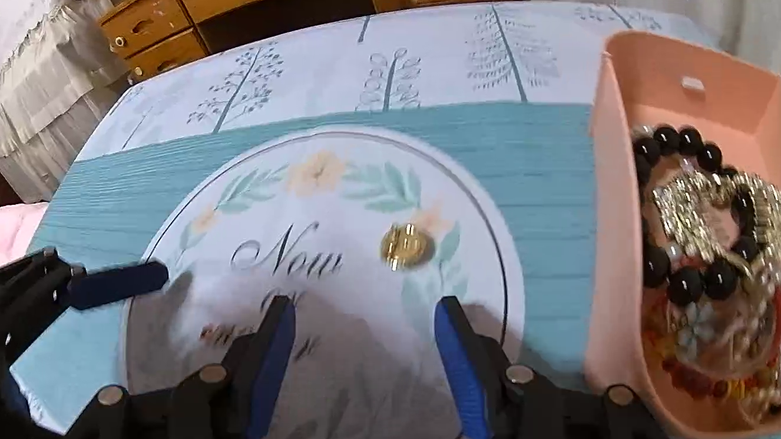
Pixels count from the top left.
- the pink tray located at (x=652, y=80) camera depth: 139 mm.
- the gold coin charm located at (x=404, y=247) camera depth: 146 mm.
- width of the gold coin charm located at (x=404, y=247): 21 mm.
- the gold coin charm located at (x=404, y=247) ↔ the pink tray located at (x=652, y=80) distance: 163 mm.
